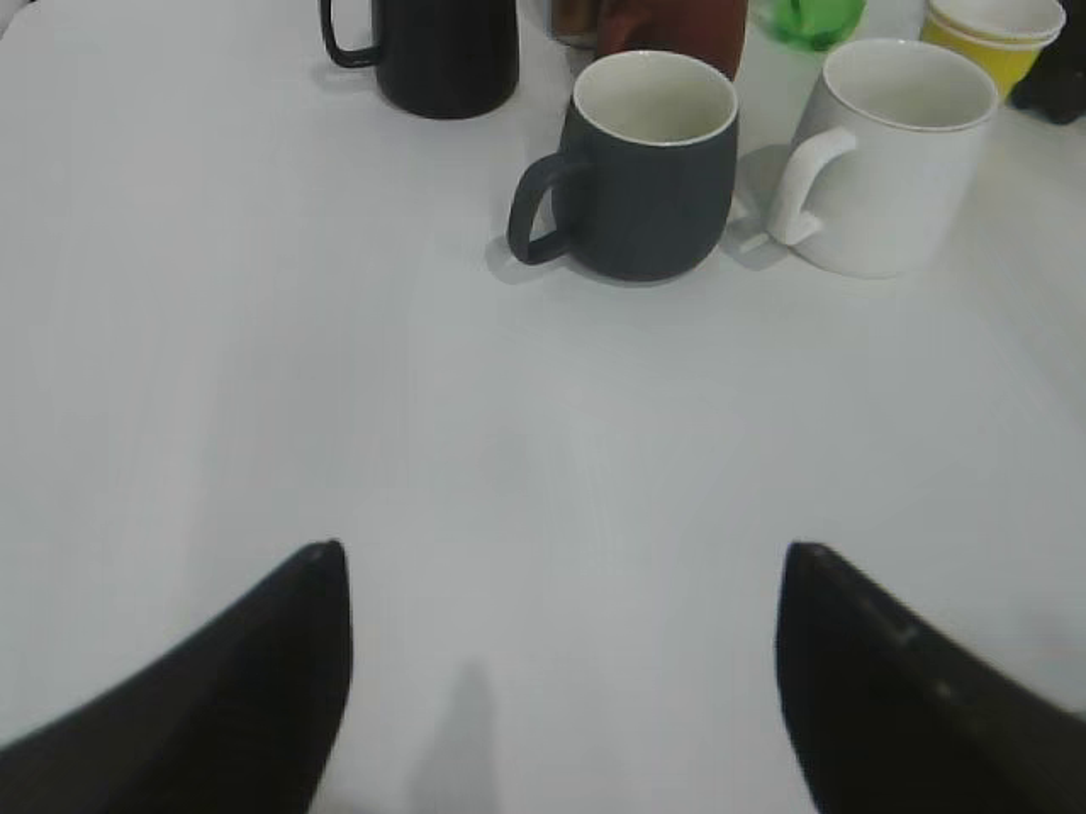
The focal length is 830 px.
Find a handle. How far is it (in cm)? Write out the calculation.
Location: (793, 224)
Opposite edges: (785, 242), (832, 129)
Span in the image = sqrt((832 - 785)^2 + (242 - 129)^2) = 122 px
Actual span: about 5.7 cm
Depth = focal length * actual span / span in the image = 830 * 5.7 / 122 = 38.8 cm
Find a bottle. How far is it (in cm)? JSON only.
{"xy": [579, 26], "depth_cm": 56.8}
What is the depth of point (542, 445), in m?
0.36
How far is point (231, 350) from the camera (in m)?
0.39
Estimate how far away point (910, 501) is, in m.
0.34
